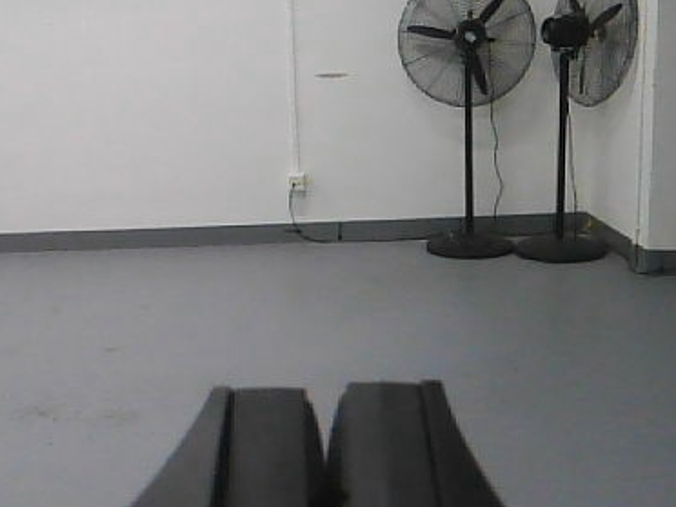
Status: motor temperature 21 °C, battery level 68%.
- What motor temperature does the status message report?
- 21 °C
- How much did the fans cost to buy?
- The photo can't tell.
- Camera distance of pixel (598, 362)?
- Roughly 8.8 feet.
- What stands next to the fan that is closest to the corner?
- Another black pedestal fan stands next to it.
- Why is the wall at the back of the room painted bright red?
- The wall isn't red; it is white.
